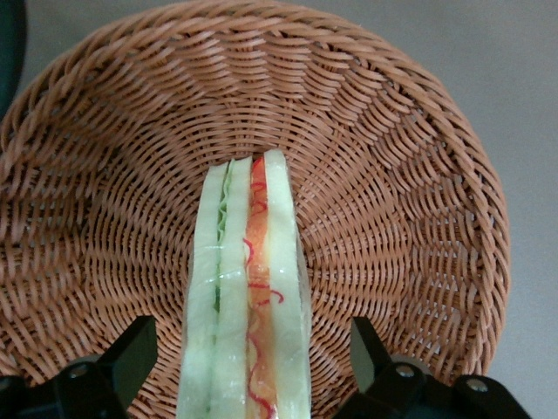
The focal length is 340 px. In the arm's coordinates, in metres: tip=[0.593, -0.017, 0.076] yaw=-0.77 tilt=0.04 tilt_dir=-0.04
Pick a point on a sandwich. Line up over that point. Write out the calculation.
Sandwich: at (248, 289)
Going straight down, the gripper lands at: (256, 322)
Error right in the picture ≈ -0.002 m
Error up in the picture ≈ 0.023 m
Picture right, in the arm's axes = (cos(yaw), sin(yaw)) = (cos(-0.77), sin(-0.77)) = (0.718, -0.696)
Picture up, in the arm's axes = (-sin(yaw), cos(yaw)) = (0.696, 0.718)
Move = error right × picture right + error up × picture up = -0.002 × (0.718, -0.696) + 0.023 × (0.696, 0.718) = (0.015, 0.018) m
New position = tip + move = (0.593, -0.017) + (0.015, 0.018) = (0.608, 0.001) m
Distance to move = √(0.015² + 0.018²) = 0.023 m
Lined up before moving (within 0.02 m)? 0.023 ≥ 0.02, so no
